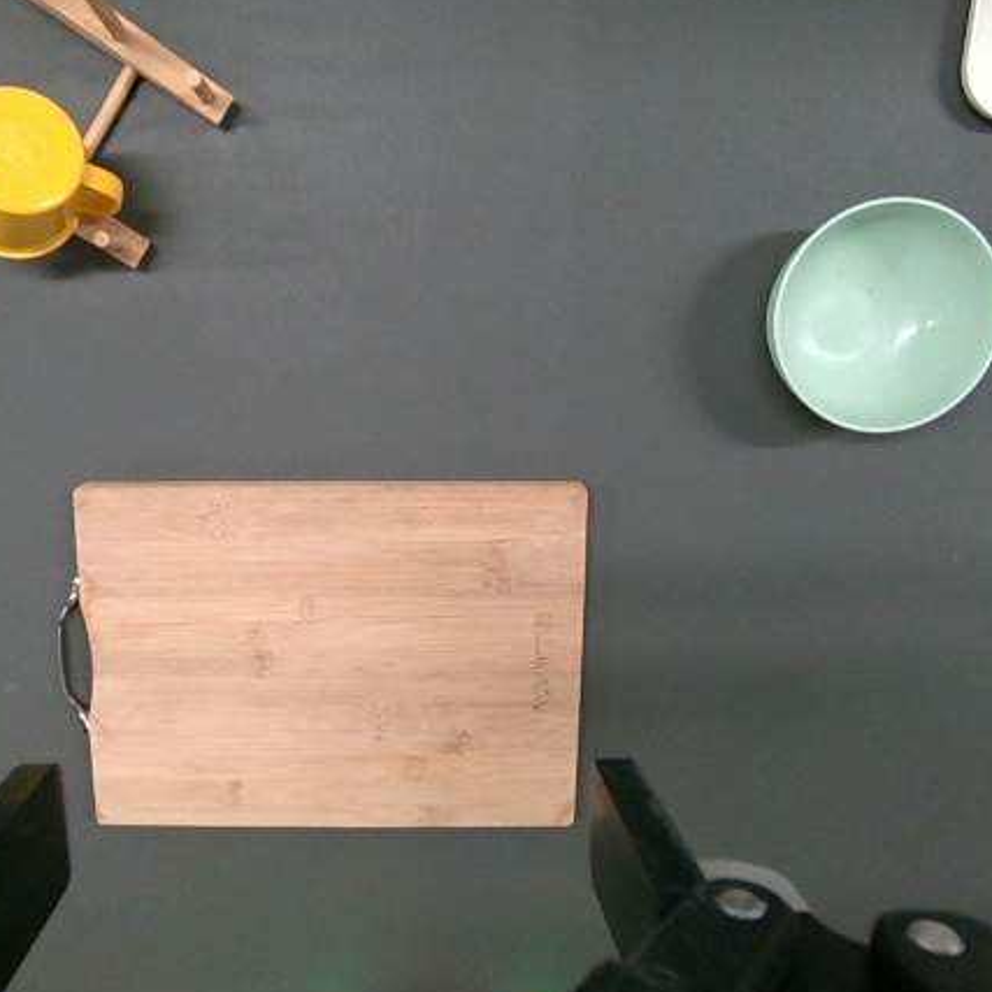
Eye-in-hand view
(1) What vertical correction in the tool frame aligns the tool tip with the yellow cup, in cm? Just the number. Positive means up.
Solution: +18.9
(2) Tell me the gap between the fingertips and the wooden cutting board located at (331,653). Report lengths in cm. Just the number.
Solution: 44.0
(3) Operator question: is the yellow cup to the gripper's left in this view? Yes or no?
Solution: Yes
(4) From the tips of the fingers, how far forward along the approach axis is the yellow cup, in cm? Just the number.
Solution: 31.1
